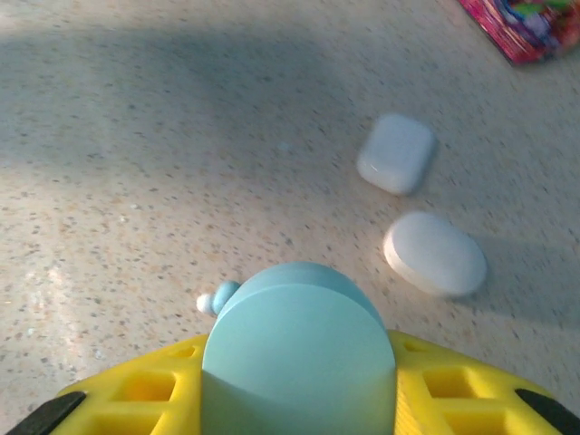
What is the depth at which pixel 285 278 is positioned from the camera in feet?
0.240

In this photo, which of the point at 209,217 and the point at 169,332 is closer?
the point at 169,332

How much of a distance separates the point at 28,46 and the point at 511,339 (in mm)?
406

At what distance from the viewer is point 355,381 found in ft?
0.226

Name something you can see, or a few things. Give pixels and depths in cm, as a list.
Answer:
- blue charging case (299, 337): 6.9 cm

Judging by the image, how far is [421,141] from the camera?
0.242 meters

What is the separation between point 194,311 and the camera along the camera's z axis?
209 millimetres

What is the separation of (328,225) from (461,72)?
185 mm

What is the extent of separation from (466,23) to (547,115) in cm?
11.3

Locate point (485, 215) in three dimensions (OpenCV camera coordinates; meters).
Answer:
(0.136, -0.004, 0.247)

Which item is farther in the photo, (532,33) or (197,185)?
(532,33)

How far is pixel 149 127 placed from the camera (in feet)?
0.839

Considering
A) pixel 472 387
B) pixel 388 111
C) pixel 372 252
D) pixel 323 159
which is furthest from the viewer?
pixel 388 111

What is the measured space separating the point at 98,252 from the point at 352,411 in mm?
200

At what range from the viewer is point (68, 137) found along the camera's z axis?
0.814 ft

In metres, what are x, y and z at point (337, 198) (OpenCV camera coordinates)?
(0.032, -0.016, 0.244)

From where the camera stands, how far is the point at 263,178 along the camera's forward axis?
0.246 m

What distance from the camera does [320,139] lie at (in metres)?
0.262
